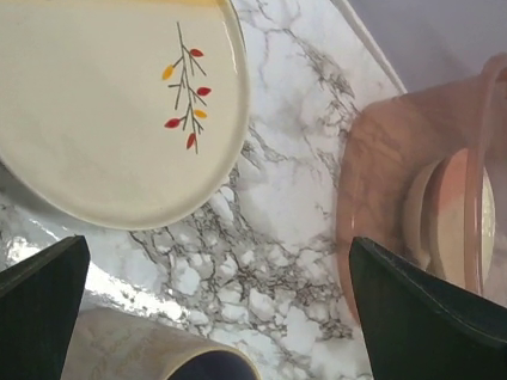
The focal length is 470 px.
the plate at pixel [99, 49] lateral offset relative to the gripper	left: 77 millimetres
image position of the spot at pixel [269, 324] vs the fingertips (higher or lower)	lower
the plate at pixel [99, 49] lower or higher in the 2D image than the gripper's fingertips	higher
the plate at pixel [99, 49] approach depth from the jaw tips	167 millimetres
